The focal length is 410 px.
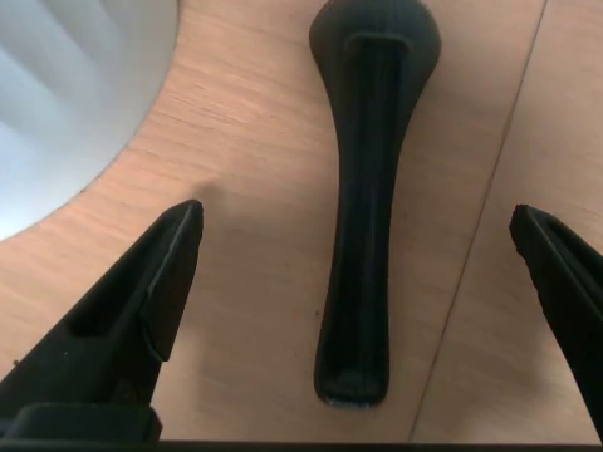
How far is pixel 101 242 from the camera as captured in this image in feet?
0.458

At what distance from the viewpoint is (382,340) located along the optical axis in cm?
12.4

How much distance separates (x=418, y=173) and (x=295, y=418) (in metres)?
0.091

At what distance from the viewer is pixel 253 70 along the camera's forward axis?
0.487 ft

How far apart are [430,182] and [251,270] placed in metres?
0.069

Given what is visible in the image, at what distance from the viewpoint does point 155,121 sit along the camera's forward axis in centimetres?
14.7

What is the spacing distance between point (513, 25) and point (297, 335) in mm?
144

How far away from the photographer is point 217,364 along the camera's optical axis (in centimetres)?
13.1

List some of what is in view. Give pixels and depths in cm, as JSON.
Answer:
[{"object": "black spoon", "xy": [363, 188], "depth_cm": 12.8}]

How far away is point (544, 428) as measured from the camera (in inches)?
4.63

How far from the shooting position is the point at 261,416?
0.418 feet

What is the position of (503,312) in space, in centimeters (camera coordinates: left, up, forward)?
(-6.5, -2.8, 12.8)

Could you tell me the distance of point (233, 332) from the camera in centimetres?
13.2

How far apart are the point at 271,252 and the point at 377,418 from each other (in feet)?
0.201

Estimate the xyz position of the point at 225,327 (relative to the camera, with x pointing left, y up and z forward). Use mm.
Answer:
(24, -32, 133)
